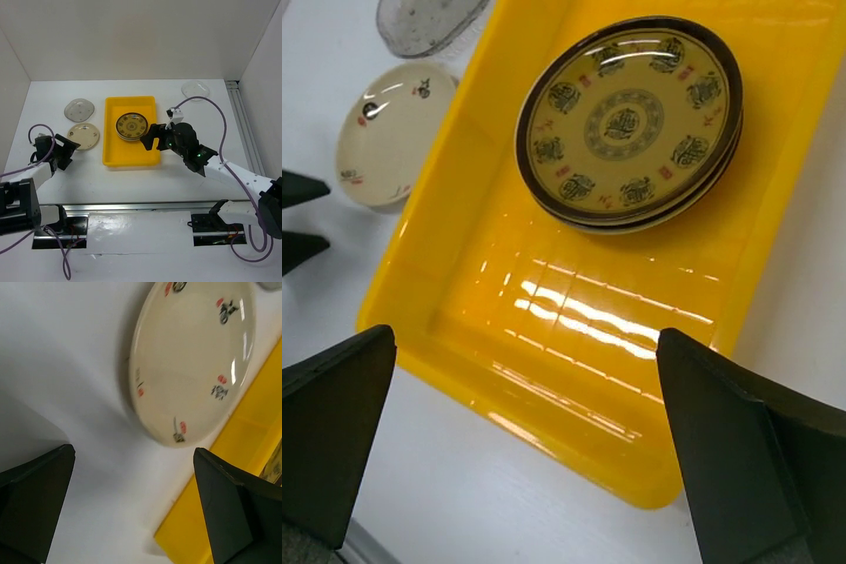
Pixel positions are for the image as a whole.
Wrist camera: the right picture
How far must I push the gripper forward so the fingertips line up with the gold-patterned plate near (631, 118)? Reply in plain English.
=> That'd be 19.8 cm.
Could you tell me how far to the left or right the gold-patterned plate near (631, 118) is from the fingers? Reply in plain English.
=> I'd say 6.4 cm right.
